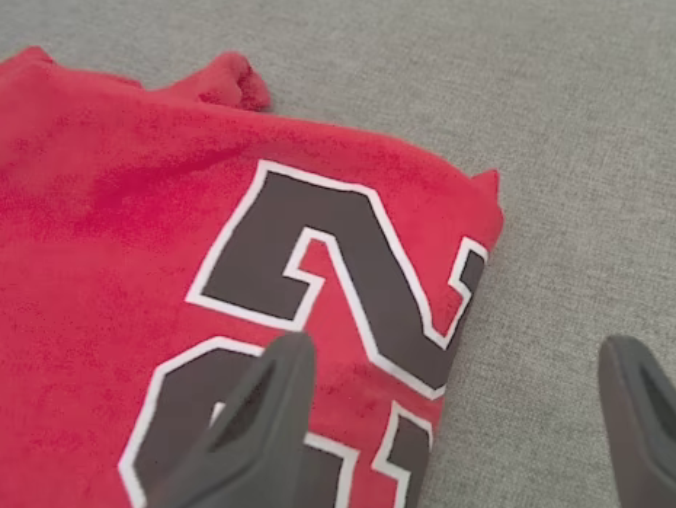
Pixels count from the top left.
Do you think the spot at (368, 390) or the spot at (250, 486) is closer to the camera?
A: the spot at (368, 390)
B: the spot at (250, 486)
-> B
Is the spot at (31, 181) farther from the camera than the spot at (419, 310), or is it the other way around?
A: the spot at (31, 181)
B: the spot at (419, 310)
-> A
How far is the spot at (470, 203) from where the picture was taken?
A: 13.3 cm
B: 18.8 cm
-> B
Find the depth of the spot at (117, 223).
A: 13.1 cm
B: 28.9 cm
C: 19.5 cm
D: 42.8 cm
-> C
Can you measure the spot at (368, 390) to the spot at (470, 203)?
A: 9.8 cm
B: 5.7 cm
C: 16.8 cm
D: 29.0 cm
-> B
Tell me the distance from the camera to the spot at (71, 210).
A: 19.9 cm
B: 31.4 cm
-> A
